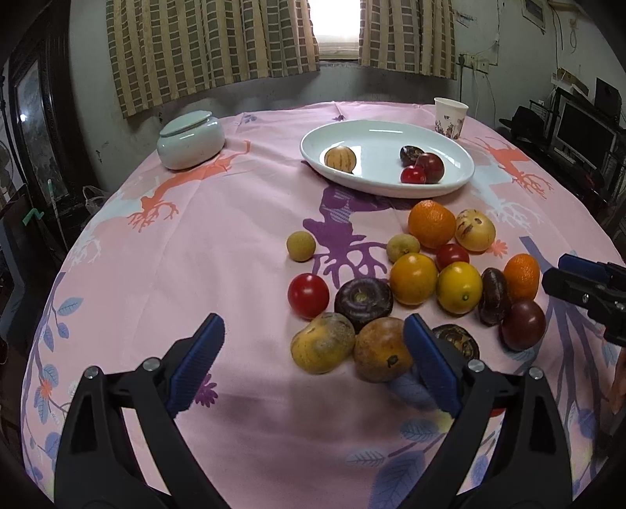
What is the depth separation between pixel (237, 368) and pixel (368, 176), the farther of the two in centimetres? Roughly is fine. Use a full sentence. The depth offset of pixel (368, 176) relative to pixel (237, 368) is 15 cm.
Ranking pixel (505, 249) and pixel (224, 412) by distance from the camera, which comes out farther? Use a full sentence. In this photo, of pixel (505, 249) and pixel (224, 412), the more distant one is pixel (505, 249).
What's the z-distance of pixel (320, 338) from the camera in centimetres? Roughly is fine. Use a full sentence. From where the picture was taken, pixel (320, 338) is about 13 cm away.
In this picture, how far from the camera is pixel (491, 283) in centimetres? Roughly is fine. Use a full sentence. The distance from the camera to pixel (491, 283) is 14 cm.
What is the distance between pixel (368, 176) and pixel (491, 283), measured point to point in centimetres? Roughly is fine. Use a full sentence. Measured in 3D, the distance from pixel (368, 176) to pixel (491, 283) is 21 cm.
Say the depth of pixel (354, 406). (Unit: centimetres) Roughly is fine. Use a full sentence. The camera sees pixel (354, 406) at a depth of 13 cm.
